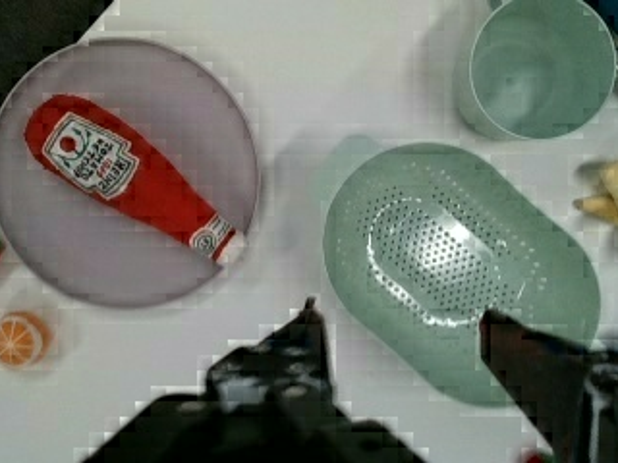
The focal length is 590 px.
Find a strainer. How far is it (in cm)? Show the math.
Location: (445, 249)
Edges: (391, 346), (523, 198)
Size in pixels = √((523 − 391)² + (346 − 198)²) = 198 px
Real size ≈ 18.0 cm
Distance = focal length × real size ÷ size in pixels = 590 × 18.0 ÷ 198 = 53.6 cm
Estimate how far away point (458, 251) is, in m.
0.563
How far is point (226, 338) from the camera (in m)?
0.580
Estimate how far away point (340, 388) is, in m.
0.581
